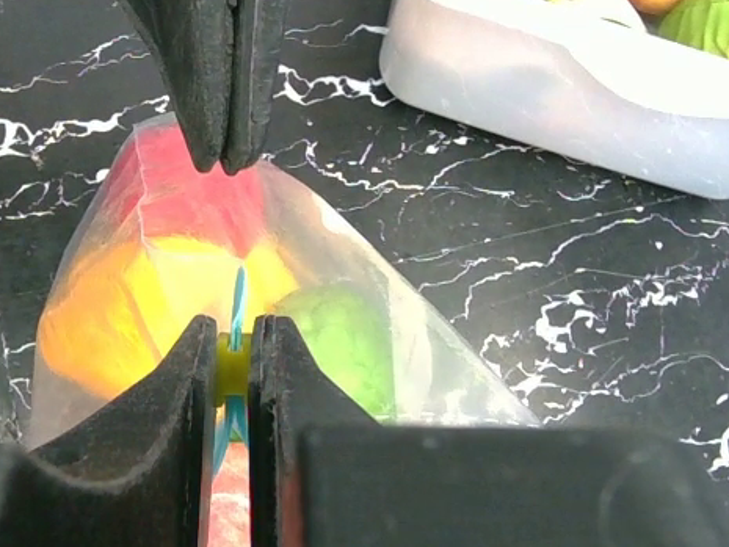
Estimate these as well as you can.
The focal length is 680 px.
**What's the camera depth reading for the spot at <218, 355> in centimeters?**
12.9 cm

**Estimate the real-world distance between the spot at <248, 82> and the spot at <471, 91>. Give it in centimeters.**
29.4 cm

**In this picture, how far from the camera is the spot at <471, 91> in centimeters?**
40.4 cm

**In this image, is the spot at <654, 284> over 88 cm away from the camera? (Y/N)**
N

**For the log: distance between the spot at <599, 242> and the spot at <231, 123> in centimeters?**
37.2 cm

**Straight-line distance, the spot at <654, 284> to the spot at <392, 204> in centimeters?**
17.8 cm

